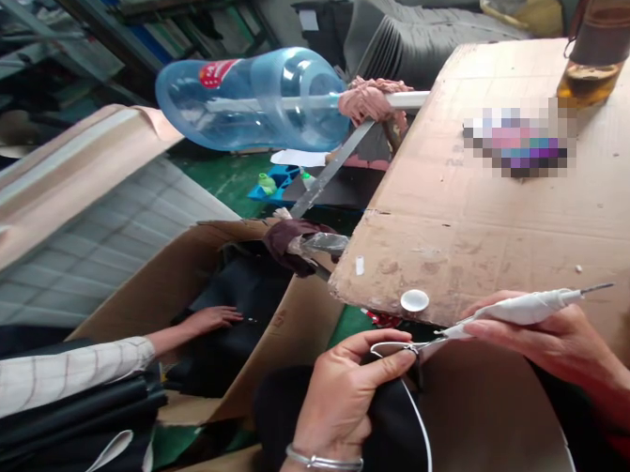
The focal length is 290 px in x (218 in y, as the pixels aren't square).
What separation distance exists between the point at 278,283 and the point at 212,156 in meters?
1.480

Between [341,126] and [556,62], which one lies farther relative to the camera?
[341,126]

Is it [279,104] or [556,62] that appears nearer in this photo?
[556,62]

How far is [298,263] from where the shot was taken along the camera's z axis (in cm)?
54.2

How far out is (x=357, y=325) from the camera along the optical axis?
1.045 meters

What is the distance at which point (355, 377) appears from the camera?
23.9cm

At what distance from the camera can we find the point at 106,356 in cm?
64.5

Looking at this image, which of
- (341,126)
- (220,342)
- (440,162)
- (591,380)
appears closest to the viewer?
(591,380)

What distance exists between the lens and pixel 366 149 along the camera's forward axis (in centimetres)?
108.8

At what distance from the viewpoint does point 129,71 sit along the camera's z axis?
2363 millimetres

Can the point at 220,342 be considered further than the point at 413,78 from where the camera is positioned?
Yes

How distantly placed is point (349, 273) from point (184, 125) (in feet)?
2.449

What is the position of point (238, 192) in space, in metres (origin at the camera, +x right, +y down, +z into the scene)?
(-0.381, -0.310, 1.814)

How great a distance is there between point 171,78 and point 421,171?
0.675 m

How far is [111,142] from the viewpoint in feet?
3.995

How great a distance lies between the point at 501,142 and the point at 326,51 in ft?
4.944

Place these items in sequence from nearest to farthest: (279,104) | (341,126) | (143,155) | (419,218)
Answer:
1. (419,218)
2. (279,104)
3. (341,126)
4. (143,155)

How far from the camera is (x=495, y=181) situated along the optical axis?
34.7 cm

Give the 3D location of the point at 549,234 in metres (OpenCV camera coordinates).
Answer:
(0.262, -0.004, 0.276)

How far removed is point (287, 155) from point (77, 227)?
0.945 meters

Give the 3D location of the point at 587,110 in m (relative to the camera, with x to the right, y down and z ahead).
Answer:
(0.387, -0.247, 0.347)

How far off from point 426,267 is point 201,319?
67.7 cm

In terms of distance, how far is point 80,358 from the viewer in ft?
2.038
